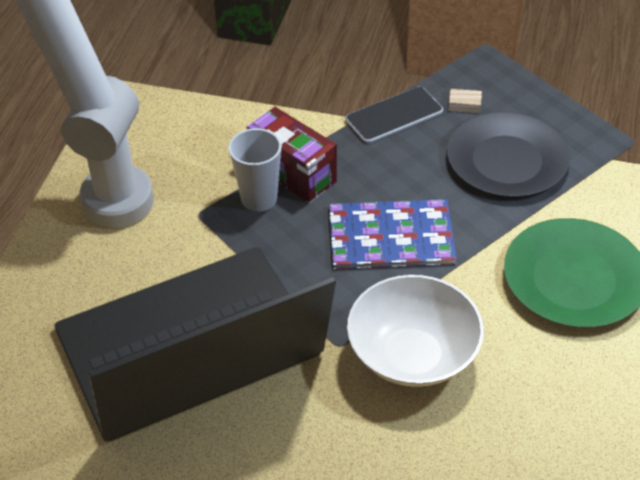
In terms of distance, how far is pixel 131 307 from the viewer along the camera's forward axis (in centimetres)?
163.2

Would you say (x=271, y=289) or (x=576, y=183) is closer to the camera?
(x=271, y=289)

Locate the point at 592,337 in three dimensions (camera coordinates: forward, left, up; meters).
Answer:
(1.601, -0.373, -0.133)

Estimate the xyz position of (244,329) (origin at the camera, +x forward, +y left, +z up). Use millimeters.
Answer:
(1409, 91, -108)

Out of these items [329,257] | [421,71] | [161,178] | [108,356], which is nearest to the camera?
[108,356]

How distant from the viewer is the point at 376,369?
150.0cm

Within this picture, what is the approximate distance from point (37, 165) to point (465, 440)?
188.1 cm

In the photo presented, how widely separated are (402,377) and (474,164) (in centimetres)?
42.4

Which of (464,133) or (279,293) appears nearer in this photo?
(279,293)

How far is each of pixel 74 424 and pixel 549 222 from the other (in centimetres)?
73.6

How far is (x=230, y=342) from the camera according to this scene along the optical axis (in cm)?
142.1

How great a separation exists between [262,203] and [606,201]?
1.709 feet

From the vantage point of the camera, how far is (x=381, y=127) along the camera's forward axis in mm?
1878

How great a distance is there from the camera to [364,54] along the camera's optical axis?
335.2 centimetres

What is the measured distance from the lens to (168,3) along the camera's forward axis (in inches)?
138.96

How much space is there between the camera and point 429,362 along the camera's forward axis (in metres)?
1.573

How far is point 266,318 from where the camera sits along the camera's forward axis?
1.412 metres
